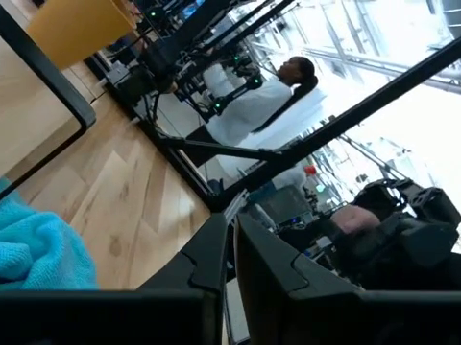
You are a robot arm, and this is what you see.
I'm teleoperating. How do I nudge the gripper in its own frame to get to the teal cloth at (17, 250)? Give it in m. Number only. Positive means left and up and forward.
[0.132, -0.059, 0.073]
